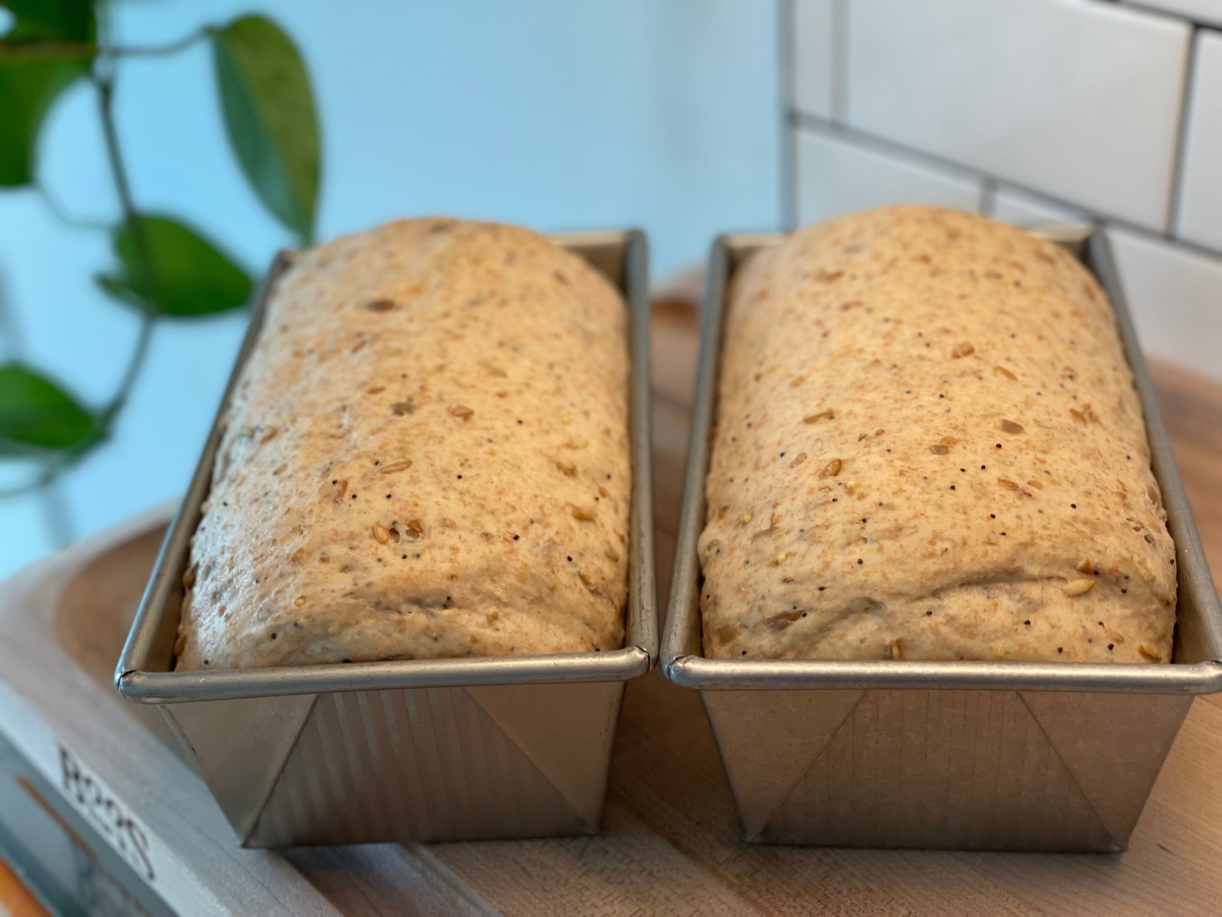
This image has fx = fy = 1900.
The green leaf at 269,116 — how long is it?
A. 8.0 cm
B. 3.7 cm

A

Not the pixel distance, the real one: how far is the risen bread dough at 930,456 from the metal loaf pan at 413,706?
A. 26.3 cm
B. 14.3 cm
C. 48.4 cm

B

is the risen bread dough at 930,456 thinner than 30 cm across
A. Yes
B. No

A

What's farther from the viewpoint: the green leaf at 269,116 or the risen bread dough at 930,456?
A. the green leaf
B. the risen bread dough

A

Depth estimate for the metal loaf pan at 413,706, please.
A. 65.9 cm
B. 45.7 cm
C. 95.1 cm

B

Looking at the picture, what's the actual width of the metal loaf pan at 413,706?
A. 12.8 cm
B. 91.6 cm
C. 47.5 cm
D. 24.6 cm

A

